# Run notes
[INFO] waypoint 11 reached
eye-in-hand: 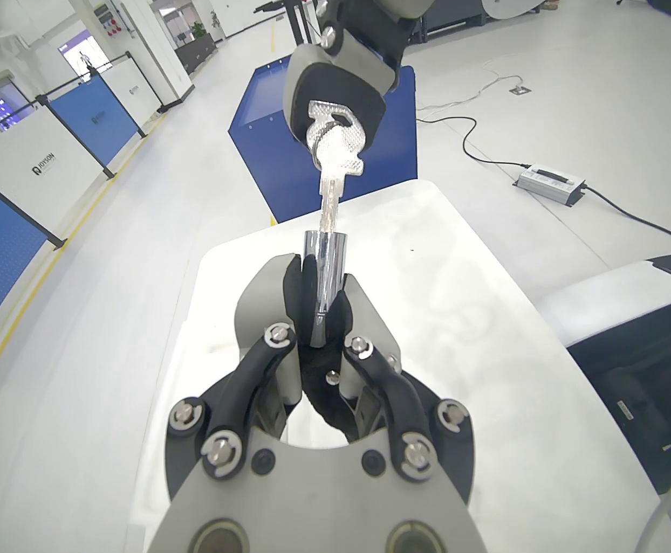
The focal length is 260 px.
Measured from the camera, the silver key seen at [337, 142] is 13cm away.
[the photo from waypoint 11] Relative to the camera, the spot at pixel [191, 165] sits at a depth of 277cm.
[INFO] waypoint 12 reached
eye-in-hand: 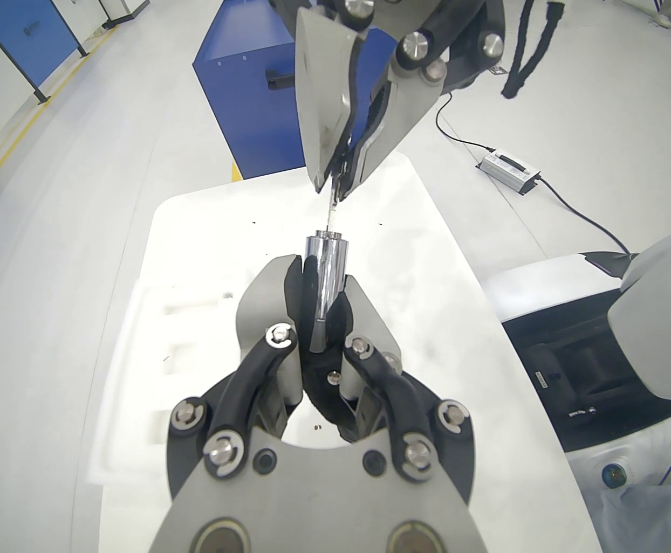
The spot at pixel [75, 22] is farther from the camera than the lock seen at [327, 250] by 305cm.
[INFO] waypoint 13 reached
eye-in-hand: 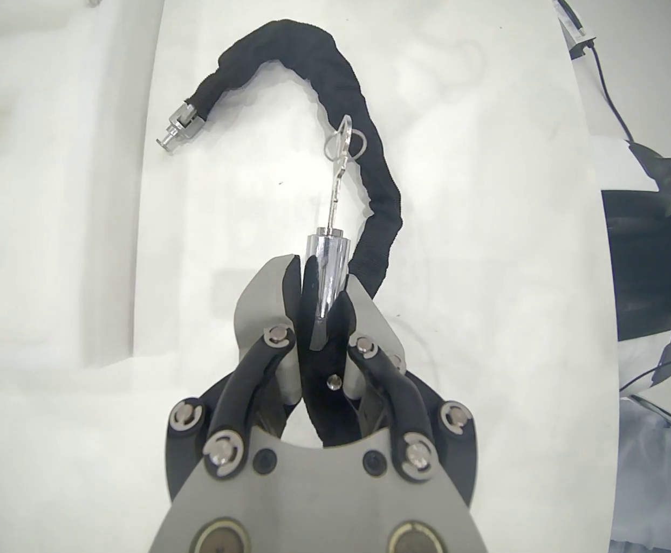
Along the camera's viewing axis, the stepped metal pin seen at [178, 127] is 18cm out.
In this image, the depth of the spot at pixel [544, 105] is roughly 22cm.
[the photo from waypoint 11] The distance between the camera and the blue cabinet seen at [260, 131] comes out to 56cm.
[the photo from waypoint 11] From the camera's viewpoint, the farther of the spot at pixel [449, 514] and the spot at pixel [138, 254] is the spot at pixel [138, 254].
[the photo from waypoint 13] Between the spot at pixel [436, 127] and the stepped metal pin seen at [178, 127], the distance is 20cm.
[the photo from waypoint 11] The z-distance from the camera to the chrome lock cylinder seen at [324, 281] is 11cm.
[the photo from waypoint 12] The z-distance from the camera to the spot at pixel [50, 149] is 200cm.
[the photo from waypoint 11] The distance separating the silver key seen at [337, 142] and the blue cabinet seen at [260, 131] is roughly 53cm.
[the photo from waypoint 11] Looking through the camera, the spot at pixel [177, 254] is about 179cm away.
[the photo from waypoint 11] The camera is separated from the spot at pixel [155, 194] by 257cm.
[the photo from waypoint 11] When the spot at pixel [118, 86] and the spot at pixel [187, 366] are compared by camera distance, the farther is the spot at pixel [118, 86].
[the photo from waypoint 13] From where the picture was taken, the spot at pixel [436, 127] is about 21cm away.
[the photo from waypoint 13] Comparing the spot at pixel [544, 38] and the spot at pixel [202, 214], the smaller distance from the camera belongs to the spot at pixel [202, 214].
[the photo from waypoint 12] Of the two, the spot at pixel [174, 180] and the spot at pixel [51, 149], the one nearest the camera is the spot at pixel [174, 180].
